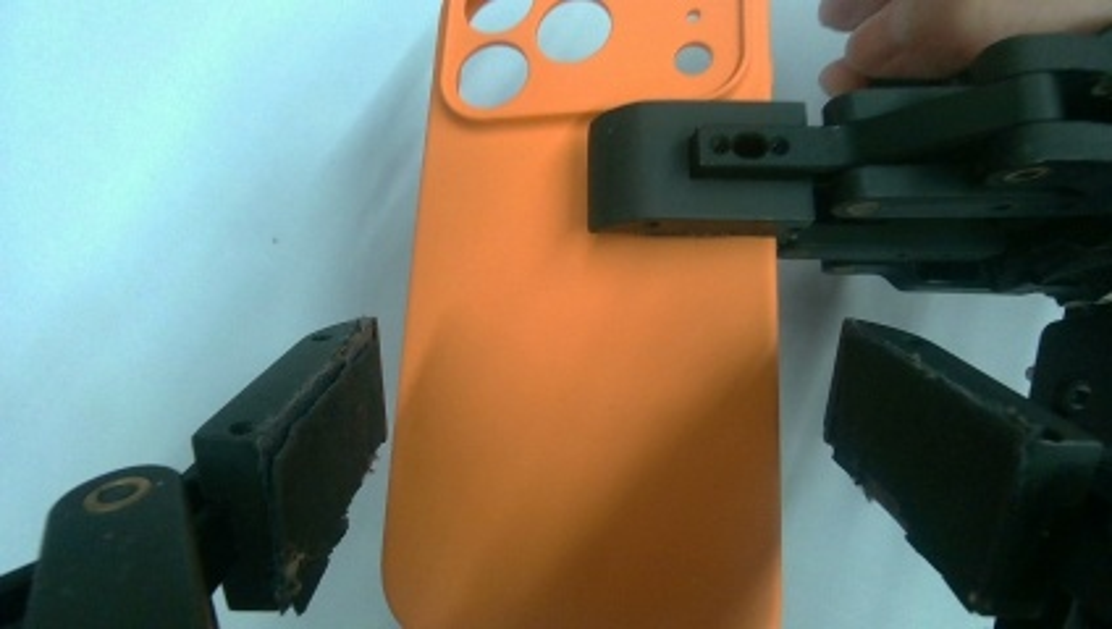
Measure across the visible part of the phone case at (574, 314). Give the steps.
Physical size ≈ 5.8 cm
Endpoints: (410, 314), (777, 314)
Apparent size = 777 − 410 = 367 px
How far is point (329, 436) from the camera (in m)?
0.071
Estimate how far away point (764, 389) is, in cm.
8.5
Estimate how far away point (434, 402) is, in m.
0.091
